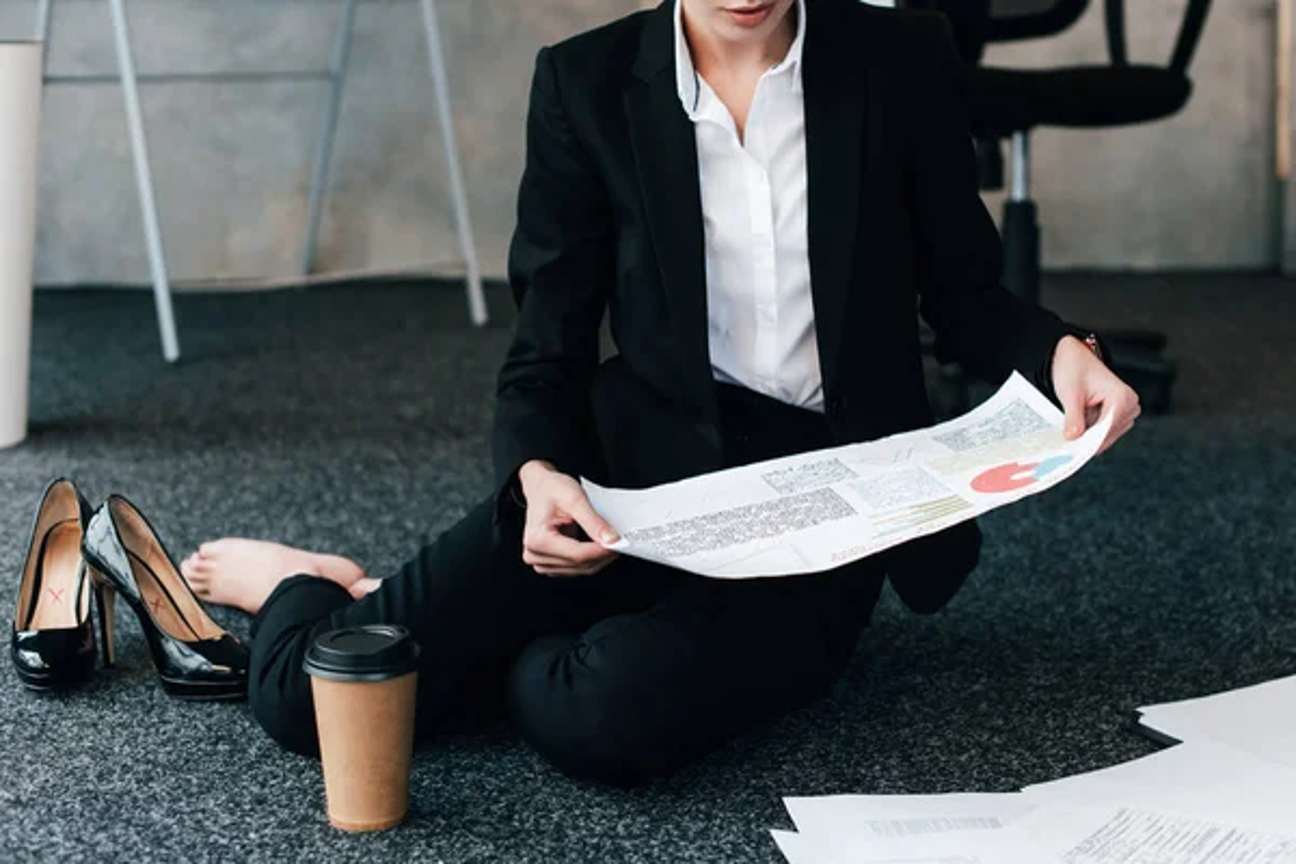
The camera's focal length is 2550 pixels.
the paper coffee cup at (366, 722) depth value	1.852 m
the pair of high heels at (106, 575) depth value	2.216 m
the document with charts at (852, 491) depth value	1.916 m
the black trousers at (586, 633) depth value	2.019 m
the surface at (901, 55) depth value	2.064 m
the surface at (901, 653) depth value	2.321 m
